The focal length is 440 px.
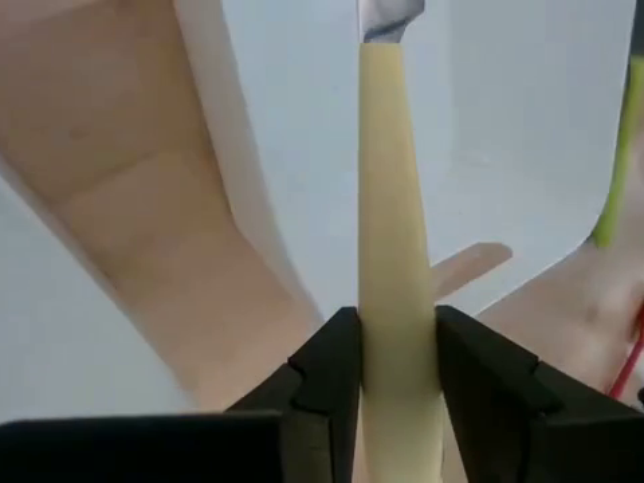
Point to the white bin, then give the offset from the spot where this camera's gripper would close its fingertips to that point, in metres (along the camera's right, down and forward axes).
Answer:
[511,121], offset (0.067, -0.074, 0.081)

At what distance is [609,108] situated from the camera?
0.513 feet

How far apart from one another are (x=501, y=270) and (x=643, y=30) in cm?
13.1

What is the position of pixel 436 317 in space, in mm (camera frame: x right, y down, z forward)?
(27, 18, 99)

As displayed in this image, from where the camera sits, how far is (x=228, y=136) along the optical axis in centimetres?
13.7

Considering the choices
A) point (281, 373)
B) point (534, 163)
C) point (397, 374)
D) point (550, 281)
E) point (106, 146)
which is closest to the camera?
point (281, 373)

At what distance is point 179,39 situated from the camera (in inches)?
5.87

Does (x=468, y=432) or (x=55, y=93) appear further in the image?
(x=55, y=93)

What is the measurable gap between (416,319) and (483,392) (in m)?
0.025

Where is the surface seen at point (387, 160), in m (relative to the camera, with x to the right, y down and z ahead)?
(0.017, -0.021, 0.110)

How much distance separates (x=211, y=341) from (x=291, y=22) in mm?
134

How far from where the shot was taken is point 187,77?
15.4 cm

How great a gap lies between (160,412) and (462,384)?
0.500 ft

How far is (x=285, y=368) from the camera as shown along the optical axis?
0.074 metres

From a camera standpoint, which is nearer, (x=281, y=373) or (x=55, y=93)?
(x=281, y=373)

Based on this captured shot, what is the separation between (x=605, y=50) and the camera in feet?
0.492

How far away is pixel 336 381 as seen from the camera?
6.8 centimetres

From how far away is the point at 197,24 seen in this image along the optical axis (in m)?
0.131
